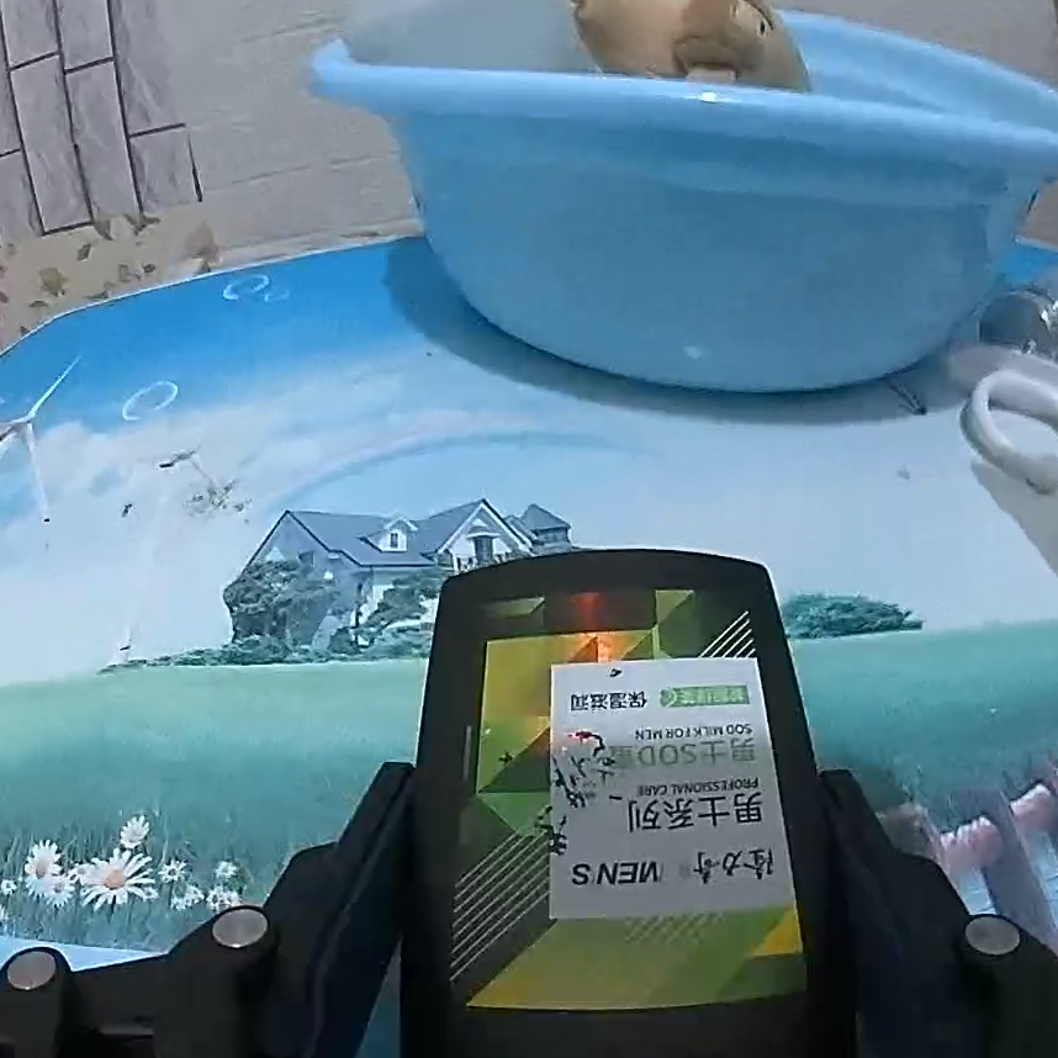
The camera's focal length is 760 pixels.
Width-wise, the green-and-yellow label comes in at 4 cm.
